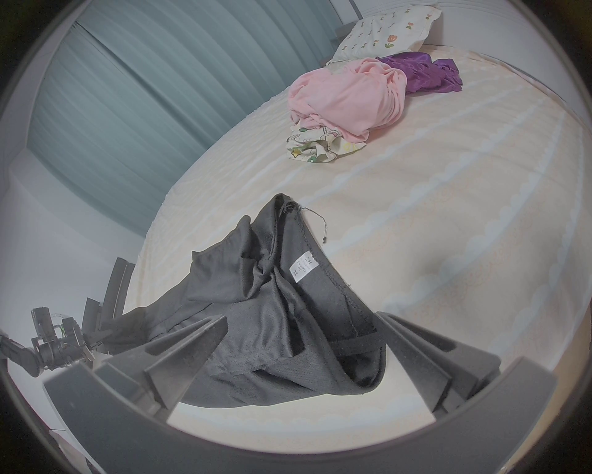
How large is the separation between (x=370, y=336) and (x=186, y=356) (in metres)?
0.12

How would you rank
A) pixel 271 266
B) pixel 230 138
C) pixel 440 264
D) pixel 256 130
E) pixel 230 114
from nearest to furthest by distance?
1. pixel 440 264
2. pixel 271 266
3. pixel 256 130
4. pixel 230 138
5. pixel 230 114

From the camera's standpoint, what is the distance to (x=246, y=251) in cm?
19.3

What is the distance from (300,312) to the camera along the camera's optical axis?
0.14 m

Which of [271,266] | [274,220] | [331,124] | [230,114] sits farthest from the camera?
[230,114]

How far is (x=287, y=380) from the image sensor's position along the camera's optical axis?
11.7 cm

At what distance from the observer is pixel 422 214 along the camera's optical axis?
12.8 cm

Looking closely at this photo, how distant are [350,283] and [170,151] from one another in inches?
71.42

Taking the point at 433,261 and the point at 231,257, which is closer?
the point at 433,261

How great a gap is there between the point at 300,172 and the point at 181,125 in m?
1.54

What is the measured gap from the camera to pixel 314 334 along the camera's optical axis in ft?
0.40

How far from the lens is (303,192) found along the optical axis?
225mm

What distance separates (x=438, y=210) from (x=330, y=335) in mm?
153

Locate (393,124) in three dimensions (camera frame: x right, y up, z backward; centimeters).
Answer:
(15.8, 18.1, -19.9)

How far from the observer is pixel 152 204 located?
1.50m

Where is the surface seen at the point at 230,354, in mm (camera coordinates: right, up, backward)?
(-76, -136, -154)

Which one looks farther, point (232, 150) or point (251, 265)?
point (232, 150)

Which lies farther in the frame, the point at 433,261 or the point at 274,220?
the point at 274,220

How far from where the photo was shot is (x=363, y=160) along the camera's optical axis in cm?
19.6

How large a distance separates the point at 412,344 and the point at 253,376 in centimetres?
15.2

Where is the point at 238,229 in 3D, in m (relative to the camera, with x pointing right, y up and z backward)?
(-0.083, 0.011, -0.223)

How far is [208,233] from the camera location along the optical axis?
0.32m

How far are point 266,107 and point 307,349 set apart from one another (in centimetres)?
103.4
